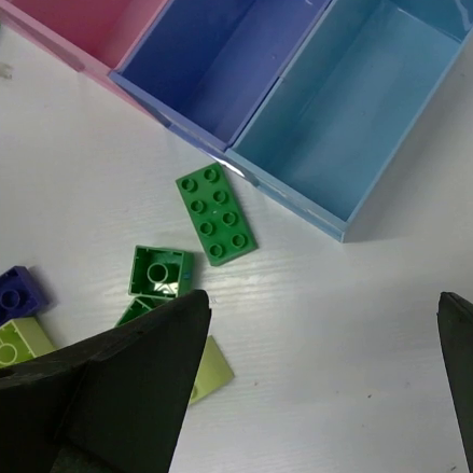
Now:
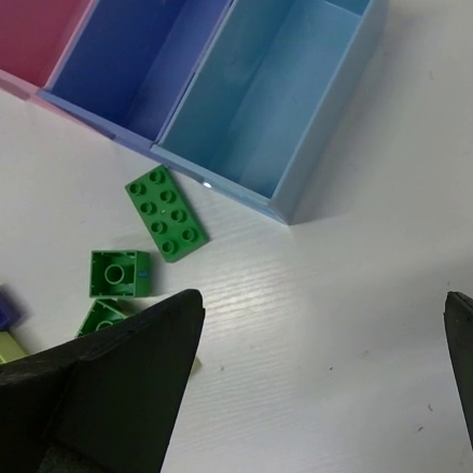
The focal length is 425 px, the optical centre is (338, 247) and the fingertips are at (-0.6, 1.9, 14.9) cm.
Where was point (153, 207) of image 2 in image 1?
[204, 206]
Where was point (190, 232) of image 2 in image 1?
[240, 237]
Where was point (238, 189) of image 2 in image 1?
[309, 205]
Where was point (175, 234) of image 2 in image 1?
[224, 238]
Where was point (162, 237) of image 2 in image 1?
[210, 239]
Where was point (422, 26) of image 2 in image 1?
out of view
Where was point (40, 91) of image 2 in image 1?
[111, 72]
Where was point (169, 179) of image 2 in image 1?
[223, 178]
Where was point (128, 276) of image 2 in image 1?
[171, 276]
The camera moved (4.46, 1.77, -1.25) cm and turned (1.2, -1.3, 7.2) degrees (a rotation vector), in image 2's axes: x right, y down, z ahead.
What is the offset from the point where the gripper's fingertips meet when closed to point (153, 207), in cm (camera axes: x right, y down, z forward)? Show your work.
Match in image 1: (204, 206)
Lens distortion: small
Corrected for the turn = (204, 206) rotated by (-1.2, 1.3, -7.2) degrees = (211, 232)
Disparity in x = 211 − 153 = 58 px
Pixels from centre = 211 − 338 = -127 px
Depth = (focal length × move right − pixels from centre × move ahead) / disparity = (425 × 4.46 − (-127) × (-1.25)) / 58 = (1895.5 − 158.75) / 58 = 1736.75 / 58 = 29.9 cm
Right of the camera ≈ -13.2 cm
Down from the camera ≈ -2.9 cm
Offset = (right, down, depth) − fingertips = (-13.2, -2.9, 29.9) − (-0.6, 1.9, 14.9) = (-12.6, -4.8, 15.0) cm
Is that point where the fingertips would close? no
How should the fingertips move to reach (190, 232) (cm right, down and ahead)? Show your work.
Match in image 1: (240, 237)
Lens distortion: small
Corrected for the turn = (240, 237) rotated by (-1.2, 1.3, -7.2) degrees = (250, 258)
Disparity in x = 250 − 190 = 60 px
Pixels from centre = 250 − 338 = -88 px
Depth = (focal length × move right − pixels from centre × move ahead) / disparity = (425 × 4.46 − (-88) × (-1.25)) / 60 = (1895.5 − 110) / 60 = 1785.5 / 60 = 29.8 cm
Right of the camera = (x − centre x) × depth / focal length = (190 − 338) × 29.8 / 425 = -10.4 cm
Down from the camera = (y − centre y) × depth / focal length = (232 − 247) × 29.8 / 425 = -1.1 cm
Offset = (right, down, depth) − fingertips = (-10.4, -1.1, 29.8) − (-0.6, 1.9, 14.9) = (-9.8, -3.0, 14.9) cm
Is that point where the fingertips would close? no
